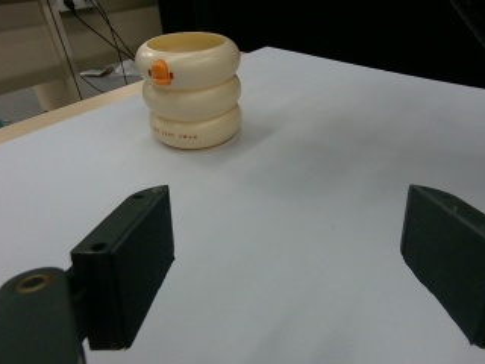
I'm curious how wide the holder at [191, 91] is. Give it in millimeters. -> 96 millimeters
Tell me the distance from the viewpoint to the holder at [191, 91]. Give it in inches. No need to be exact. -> 12 inches
